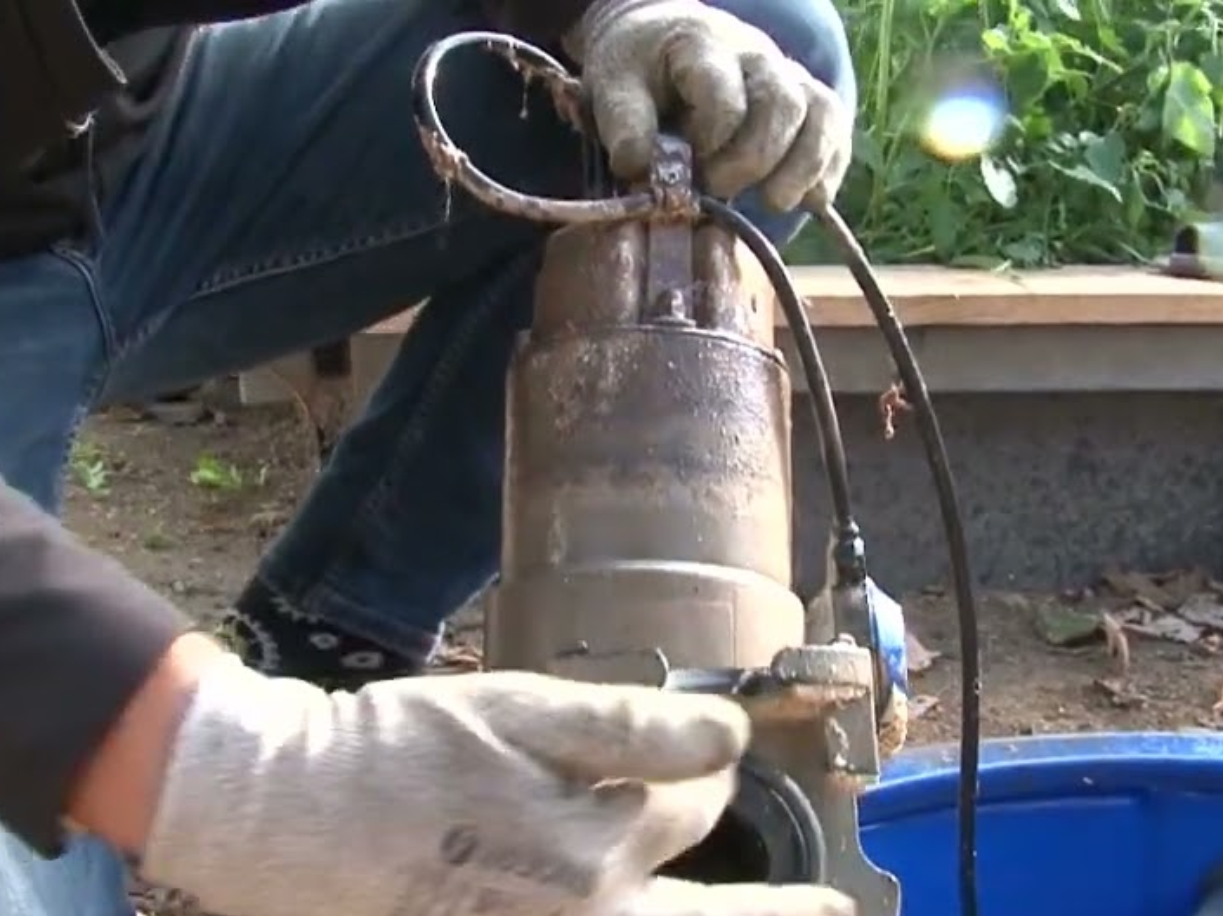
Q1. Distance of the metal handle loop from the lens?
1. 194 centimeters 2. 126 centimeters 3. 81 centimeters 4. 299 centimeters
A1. 2. 126 centimeters

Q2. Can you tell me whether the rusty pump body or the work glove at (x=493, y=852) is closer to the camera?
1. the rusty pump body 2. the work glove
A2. 2. the work glove

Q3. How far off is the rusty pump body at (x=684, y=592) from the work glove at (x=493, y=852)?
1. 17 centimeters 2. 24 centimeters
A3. 2. 24 centimeters

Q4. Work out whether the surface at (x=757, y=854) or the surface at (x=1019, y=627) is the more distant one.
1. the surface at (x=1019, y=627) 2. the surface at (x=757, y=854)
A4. 1. the surface at (x=1019, y=627)

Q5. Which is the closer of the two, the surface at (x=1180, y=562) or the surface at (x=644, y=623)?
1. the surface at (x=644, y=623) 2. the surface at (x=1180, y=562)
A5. 1. the surface at (x=644, y=623)

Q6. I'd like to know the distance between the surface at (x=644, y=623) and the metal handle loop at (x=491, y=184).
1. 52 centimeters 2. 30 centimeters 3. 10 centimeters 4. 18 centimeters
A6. 4. 18 centimeters

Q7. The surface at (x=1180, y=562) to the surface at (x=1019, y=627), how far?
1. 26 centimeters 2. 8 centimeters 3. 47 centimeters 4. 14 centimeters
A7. 4. 14 centimeters

